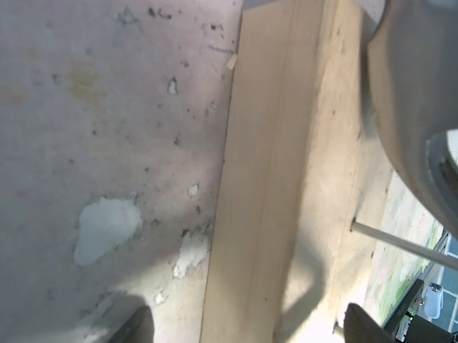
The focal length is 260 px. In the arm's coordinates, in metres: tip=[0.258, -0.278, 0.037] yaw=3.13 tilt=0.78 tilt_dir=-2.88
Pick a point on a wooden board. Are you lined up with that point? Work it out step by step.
Wooden board: at (306, 167)
Where the gripper would land if lowered vertically: (247, 309)
Gap right in the picture ≈ 0.009 m
Gap up in the picture ≈ 0.052 m
Picture right, in the arm's axes = (cos(yaw), sin(yaw)) = (cos(3.13), sin(3.13)) = (-1.000, 0.012)
Picture up, in the arm's axes = (-sin(yaw), cos(yaw)) = (-0.012, -1.000)
Move = gap right × picture right + gap up × picture up = 0.009 × (-1.000, 0.012) + 0.052 × (-0.012, -1.000) = (-0.010, -0.052) m
Target = tip + move = (0.258, -0.278) + (-0.010, -0.052) = (0.248, -0.330) m
Distance to move = √((-0.010)² + (-0.052)²) = 0.053 m
Lined up (within 0.02 m)? 0.053 ≥ 0.02, so no
